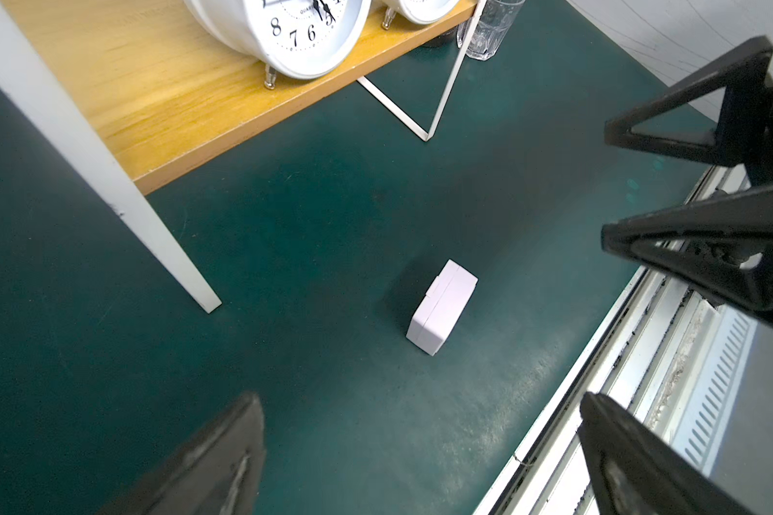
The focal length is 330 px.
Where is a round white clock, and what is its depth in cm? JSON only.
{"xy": [280, 0], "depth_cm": 14.7}
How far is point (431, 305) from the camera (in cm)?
26.1
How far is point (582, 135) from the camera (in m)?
0.497
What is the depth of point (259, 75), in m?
0.182
